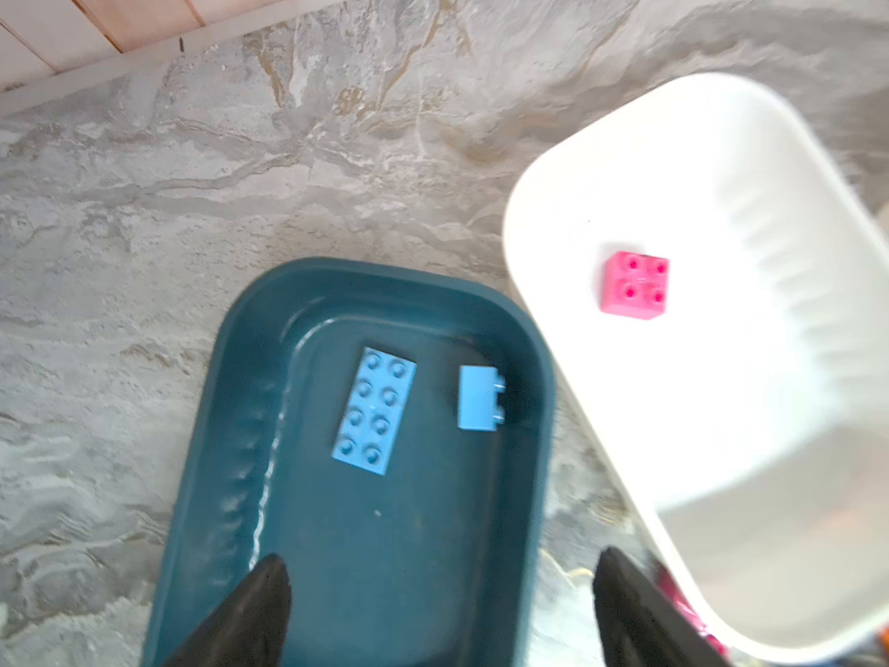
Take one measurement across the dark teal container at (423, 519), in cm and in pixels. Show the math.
Physical size ~ 16.2 cm
Edges: (184, 464), (542, 509)
Size in the image = sqrt((542 - 184)**2 + (509 - 464)**2) = 361 px
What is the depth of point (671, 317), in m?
0.260
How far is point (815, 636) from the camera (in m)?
0.179
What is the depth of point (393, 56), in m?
0.290
